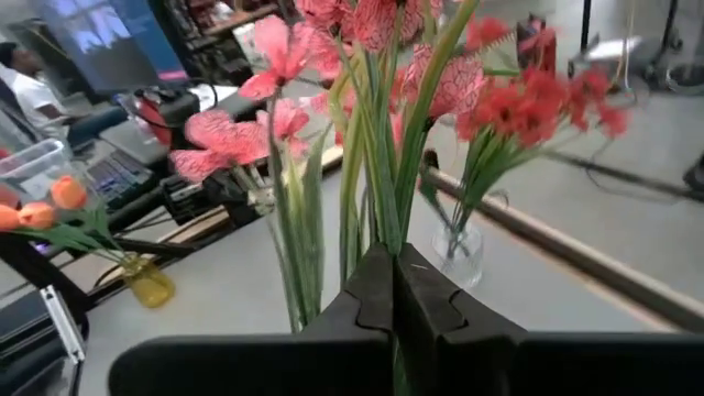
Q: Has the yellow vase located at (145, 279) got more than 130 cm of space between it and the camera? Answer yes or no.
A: no
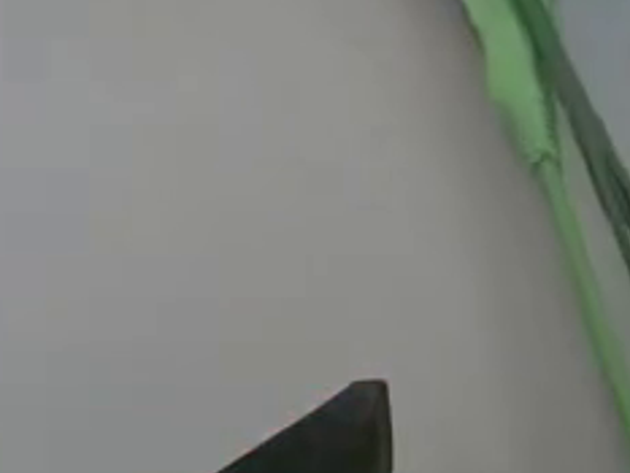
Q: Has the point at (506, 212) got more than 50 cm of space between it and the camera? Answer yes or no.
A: no
